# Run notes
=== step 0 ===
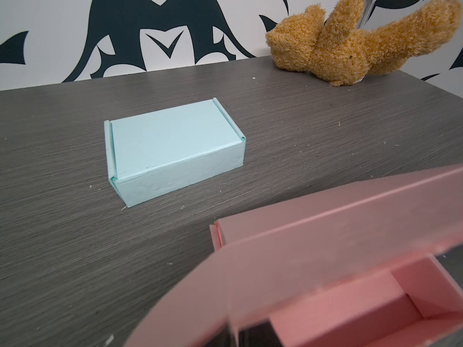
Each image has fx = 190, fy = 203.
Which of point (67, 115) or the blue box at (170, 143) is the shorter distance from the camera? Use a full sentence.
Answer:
Comparing point (67, 115) and the blue box at (170, 143), the smaller distance from the camera belongs to the blue box at (170, 143).
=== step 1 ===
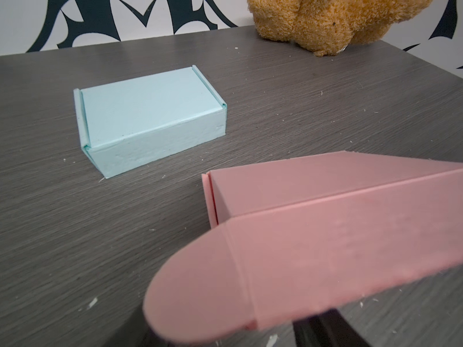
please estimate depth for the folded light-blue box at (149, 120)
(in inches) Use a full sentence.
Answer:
The folded light-blue box at (149, 120) lies at roughly 8.2 in from the camera.
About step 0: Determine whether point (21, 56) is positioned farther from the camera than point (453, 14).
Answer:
yes
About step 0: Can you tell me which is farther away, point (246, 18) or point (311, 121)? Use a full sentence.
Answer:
Of point (246, 18) and point (311, 121), the more remote from the camera is point (246, 18).
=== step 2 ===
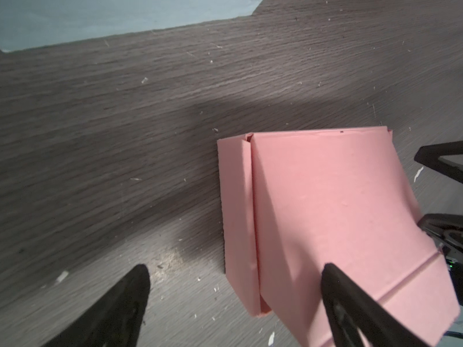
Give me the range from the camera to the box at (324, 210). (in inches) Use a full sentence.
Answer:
The camera is separated from the box at (324, 210) by 4.4 in.
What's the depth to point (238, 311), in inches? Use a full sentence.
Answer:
Measured from the camera, point (238, 311) is 6.6 in away.
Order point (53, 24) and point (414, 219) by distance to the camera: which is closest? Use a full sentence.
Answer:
Weighing point (53, 24) against point (414, 219) for camera distance, the nearer is point (53, 24).
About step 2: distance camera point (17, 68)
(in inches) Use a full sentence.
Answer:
Point (17, 68) has a depth from the camera of 3.7 in.
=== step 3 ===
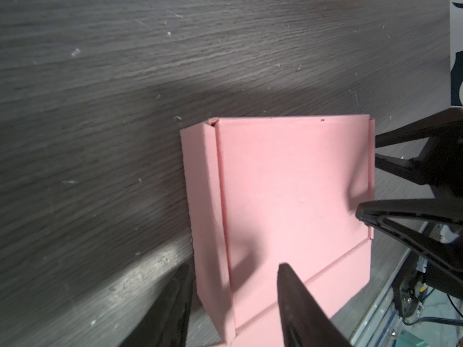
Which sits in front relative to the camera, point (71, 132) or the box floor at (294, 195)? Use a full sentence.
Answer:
Of the two, point (71, 132) and the box floor at (294, 195), the one nearest the camera is point (71, 132).
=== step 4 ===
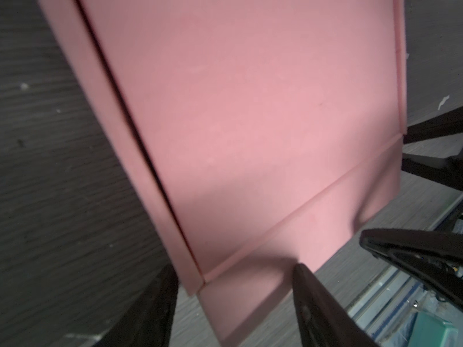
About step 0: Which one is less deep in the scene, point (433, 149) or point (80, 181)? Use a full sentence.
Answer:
Checking point (433, 149) against point (80, 181), the one with less depth is point (80, 181).
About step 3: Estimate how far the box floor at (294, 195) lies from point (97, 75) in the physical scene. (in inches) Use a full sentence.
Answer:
Going straight from point (97, 75) to the box floor at (294, 195) covers 4.7 in.
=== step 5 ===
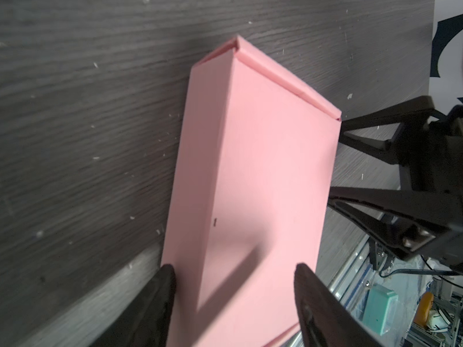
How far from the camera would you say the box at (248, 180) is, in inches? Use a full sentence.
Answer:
The estimated depth of the box at (248, 180) from the camera is 3.7 in.
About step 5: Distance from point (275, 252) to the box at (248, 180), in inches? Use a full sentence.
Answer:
The vector from the box at (248, 180) to point (275, 252) has a length of 1.9 in.
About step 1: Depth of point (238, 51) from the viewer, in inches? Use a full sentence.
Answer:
From the look of it, point (238, 51) is 16.1 in from the camera.
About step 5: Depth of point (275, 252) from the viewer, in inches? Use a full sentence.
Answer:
Point (275, 252) appears at a camera distance of 4.5 in.
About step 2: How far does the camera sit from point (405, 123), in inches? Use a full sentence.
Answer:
Point (405, 123) sits 10.4 in from the camera.
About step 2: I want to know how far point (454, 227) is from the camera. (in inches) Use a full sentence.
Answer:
Point (454, 227) has a depth from the camera of 5.2 in.
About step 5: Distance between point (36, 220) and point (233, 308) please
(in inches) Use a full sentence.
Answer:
Measured point to point, point (36, 220) and point (233, 308) are 3.8 in apart.
